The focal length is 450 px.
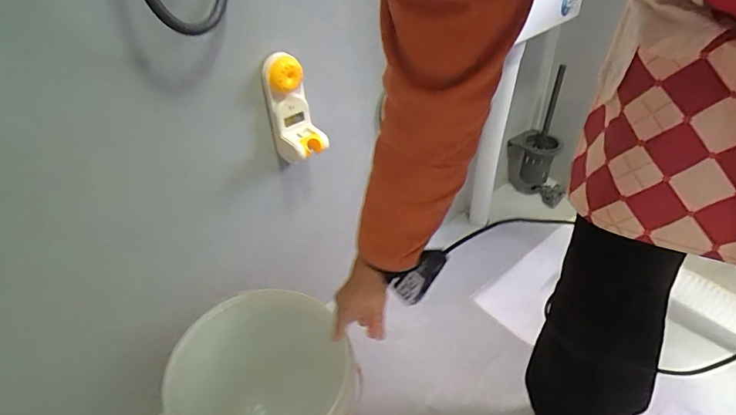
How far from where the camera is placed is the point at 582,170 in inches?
20.63

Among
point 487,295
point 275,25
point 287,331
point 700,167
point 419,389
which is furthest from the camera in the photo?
point 487,295

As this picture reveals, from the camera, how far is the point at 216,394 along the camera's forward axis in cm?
71.3

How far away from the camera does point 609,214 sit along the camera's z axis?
18.65 inches

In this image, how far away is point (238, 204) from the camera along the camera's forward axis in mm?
713

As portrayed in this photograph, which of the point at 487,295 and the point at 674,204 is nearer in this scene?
the point at 674,204

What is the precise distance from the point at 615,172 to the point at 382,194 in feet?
0.80

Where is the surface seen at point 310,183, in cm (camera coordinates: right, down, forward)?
(-10.6, -4.4, 82.3)

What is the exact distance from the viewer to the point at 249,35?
2.010 feet

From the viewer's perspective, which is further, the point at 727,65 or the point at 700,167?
the point at 700,167

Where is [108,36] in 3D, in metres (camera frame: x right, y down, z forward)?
(-0.300, -0.197, 0.510)

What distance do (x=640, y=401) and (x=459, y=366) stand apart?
338mm

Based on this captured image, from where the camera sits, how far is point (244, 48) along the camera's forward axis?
0.62 metres

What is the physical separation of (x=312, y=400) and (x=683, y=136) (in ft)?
2.29

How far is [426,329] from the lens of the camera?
3.111ft

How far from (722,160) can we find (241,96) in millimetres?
574

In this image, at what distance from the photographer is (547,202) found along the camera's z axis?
1302 mm

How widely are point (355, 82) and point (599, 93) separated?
0.39 meters

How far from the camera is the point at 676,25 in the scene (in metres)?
0.41

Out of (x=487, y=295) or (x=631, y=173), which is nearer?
(x=631, y=173)

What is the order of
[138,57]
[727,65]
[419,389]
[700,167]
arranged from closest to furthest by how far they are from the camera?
[727,65], [700,167], [138,57], [419,389]

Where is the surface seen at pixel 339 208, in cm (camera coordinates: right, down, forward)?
(-5.7, 0.2, 90.5)

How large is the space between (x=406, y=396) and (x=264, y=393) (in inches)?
11.09
